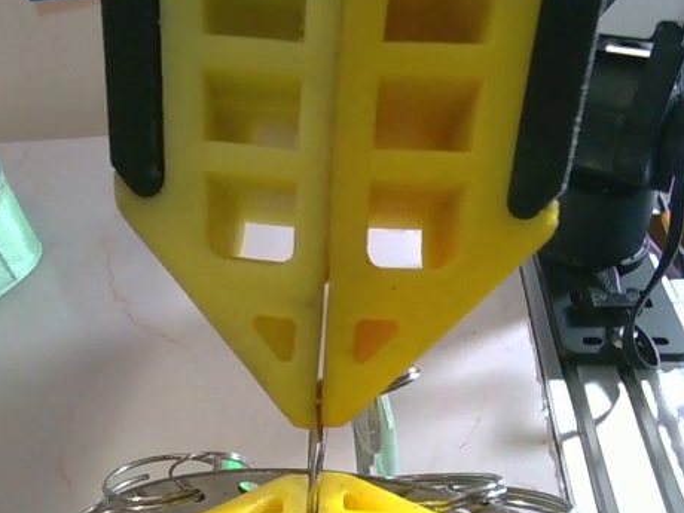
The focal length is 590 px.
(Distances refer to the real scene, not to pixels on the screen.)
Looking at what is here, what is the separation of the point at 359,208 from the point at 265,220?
0.016 metres

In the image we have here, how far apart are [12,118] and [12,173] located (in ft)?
0.629

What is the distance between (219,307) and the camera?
69 millimetres

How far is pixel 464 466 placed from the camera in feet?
0.956

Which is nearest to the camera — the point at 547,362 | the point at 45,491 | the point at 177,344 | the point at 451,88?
the point at 451,88

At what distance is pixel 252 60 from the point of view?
2.42 inches

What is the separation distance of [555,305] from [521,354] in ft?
0.135

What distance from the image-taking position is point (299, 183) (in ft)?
0.212

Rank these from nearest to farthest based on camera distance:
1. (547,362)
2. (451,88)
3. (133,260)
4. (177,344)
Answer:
(451,88)
(547,362)
(177,344)
(133,260)

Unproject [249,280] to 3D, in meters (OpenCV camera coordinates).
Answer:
(-0.011, 0.003, 0.068)

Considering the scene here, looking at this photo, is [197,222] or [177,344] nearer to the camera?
[197,222]

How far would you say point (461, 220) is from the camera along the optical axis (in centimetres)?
6.7

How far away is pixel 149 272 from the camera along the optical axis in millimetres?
439

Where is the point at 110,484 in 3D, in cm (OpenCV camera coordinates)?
(-12.2, 12.0, 29.5)

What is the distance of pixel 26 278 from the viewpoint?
44.7cm

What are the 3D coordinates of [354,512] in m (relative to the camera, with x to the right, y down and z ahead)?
(0.002, 0.034, 0.076)

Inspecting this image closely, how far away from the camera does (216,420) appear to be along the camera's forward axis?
0.325 m

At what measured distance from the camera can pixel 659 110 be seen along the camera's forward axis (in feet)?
0.974

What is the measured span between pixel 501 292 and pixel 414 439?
0.424ft

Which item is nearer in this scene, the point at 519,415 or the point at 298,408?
the point at 298,408

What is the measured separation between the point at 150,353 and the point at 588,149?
0.286 meters

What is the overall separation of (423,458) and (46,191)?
45.1cm

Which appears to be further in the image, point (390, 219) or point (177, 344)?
point (177, 344)
